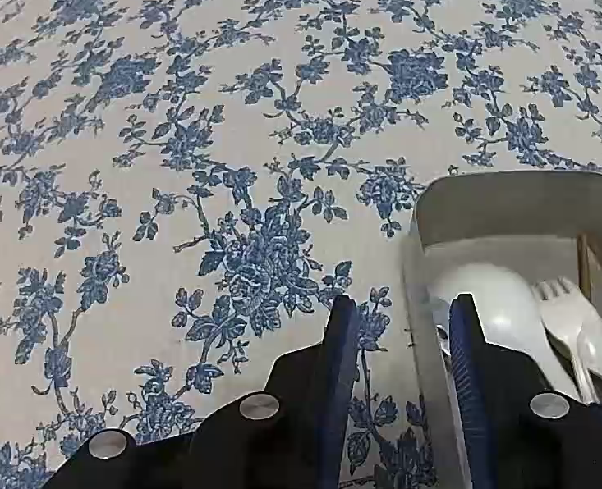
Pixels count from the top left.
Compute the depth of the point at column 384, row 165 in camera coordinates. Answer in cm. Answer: Close to 30.9cm.
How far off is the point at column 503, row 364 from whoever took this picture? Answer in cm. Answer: Looks like 9.4cm.
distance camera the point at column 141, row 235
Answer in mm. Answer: Depth: 285mm.
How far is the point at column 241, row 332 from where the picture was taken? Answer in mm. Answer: About 251mm.
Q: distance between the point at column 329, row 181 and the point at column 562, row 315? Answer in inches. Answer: 6.1in or so.
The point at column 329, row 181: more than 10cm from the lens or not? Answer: Yes
